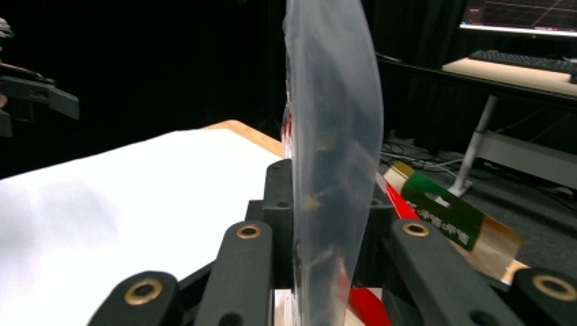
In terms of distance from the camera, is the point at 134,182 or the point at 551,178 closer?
the point at 134,182

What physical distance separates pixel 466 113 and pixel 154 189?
1996 millimetres

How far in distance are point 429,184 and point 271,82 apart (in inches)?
56.68

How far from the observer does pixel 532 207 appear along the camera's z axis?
158.1 centimetres

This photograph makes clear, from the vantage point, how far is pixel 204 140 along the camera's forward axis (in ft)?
2.281

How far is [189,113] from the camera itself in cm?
140.5

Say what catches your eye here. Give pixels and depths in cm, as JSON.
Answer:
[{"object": "bag", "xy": [334, 156], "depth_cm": 6.5}]

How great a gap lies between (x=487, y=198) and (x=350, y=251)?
1914 mm

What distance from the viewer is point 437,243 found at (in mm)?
68

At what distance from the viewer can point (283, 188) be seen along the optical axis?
0.310 ft

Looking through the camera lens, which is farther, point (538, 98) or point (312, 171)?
point (538, 98)

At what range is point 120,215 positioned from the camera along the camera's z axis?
0.464m

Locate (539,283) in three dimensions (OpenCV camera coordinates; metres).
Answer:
(0.049, 0.023, 0.057)

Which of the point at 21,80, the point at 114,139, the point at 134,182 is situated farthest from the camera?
the point at 114,139

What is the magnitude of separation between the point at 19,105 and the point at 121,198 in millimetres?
204

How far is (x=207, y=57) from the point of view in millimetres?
1370

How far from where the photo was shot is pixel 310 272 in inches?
2.98

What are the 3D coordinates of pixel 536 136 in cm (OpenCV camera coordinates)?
(132.7, -14.2, 156.6)
